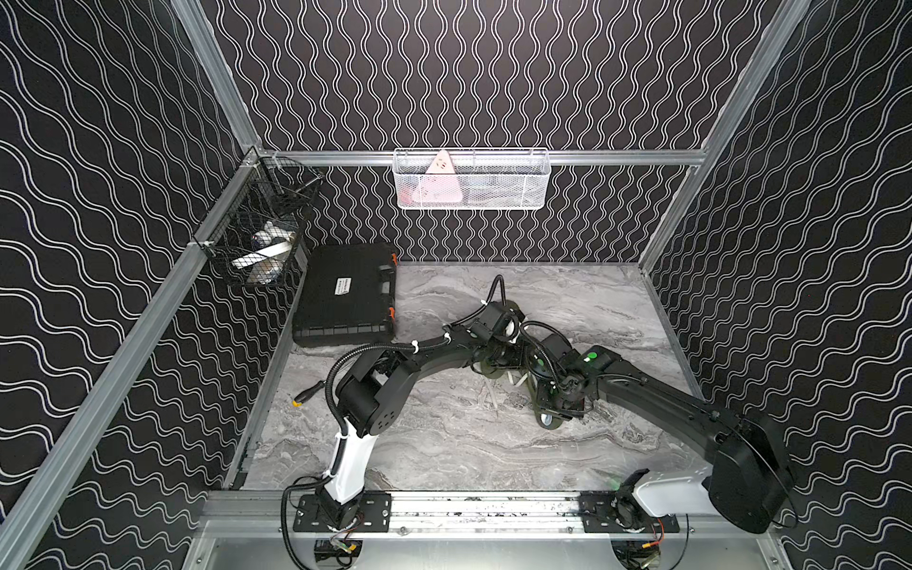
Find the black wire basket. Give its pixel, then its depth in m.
(255, 234), 0.856 m
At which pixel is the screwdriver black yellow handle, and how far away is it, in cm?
(304, 394), 91.5 cm
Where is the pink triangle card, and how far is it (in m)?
(429, 188), 0.897 m
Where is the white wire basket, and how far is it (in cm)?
(497, 184), 96.6 cm
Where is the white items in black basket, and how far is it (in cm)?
(270, 245), 76.1 cm
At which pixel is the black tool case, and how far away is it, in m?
(347, 294), 1.054 m
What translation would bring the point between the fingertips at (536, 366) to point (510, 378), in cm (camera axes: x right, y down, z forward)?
-5.7, 4.3, 5.5
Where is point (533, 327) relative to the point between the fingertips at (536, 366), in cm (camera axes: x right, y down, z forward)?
-2.0, -10.3, -6.1
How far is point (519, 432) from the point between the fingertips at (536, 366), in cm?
16.7
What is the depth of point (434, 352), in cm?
61.3
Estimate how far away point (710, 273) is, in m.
0.935
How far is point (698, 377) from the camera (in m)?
0.998
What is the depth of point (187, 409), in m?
0.713
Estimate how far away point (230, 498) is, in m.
0.796
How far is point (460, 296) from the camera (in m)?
1.152
